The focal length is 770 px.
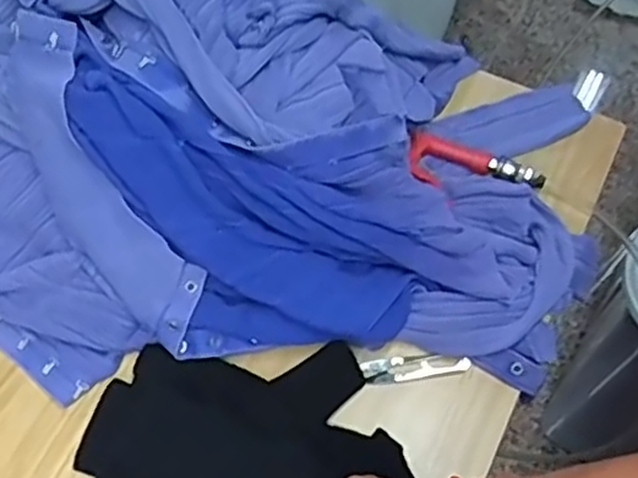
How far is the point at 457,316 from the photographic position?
0.679 metres

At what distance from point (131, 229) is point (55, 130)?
0.103 metres

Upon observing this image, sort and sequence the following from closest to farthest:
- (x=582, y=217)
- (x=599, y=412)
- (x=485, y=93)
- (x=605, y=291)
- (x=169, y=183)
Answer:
(x=169, y=183), (x=582, y=217), (x=485, y=93), (x=599, y=412), (x=605, y=291)

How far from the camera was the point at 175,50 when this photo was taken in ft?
2.078

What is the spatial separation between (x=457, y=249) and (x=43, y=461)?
402mm

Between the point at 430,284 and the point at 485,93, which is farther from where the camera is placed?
the point at 485,93

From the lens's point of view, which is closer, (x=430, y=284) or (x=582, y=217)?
(x=430, y=284)

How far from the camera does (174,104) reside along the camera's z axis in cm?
62.7

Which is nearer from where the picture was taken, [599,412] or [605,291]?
[599,412]

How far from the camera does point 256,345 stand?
667 mm

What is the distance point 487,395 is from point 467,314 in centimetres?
7.4

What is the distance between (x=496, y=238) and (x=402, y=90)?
0.162m

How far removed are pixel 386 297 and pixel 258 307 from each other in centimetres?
11.3

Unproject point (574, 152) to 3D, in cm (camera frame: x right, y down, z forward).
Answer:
(25.9, -8.7, 78.2)

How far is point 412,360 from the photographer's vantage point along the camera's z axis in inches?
27.18

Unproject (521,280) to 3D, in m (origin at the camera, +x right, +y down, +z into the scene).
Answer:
(0.183, 0.037, 0.695)

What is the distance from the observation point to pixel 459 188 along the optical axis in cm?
74.8

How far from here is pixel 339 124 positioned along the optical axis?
65.4 cm

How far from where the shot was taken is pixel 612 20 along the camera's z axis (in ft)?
5.936

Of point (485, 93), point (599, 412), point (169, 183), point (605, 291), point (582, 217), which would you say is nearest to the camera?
point (169, 183)

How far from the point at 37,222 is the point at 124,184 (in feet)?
0.319

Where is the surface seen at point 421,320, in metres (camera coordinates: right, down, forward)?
(0.091, 0.073, 0.680)

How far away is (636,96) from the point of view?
175.0cm
